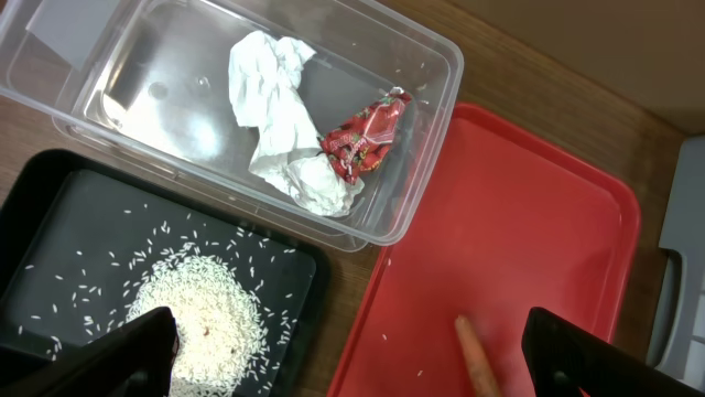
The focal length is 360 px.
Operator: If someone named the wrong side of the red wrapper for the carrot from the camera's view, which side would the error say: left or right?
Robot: left
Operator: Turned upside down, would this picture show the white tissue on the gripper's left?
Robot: no
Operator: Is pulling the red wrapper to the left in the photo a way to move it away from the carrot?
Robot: yes
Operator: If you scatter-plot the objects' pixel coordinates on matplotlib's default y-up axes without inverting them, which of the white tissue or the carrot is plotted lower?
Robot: the white tissue
